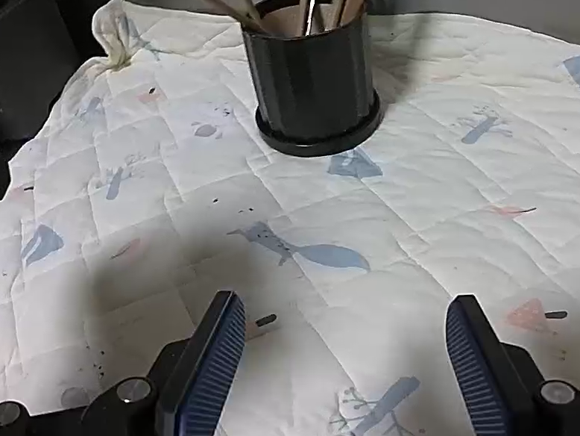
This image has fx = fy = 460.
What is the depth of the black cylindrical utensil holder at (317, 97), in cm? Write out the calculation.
Actual size ≈ 9.7 cm
Edge pixels: (256, 96), (371, 78)
Apparent size = √((371 - 256)² + (96 - 78)²) = 116 px
Depth = focal length · actual size / apparent size = 460 · 9.7 / 116 = 38.5 cm
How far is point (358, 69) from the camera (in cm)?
36.1
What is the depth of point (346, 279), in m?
0.30
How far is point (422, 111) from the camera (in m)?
0.42
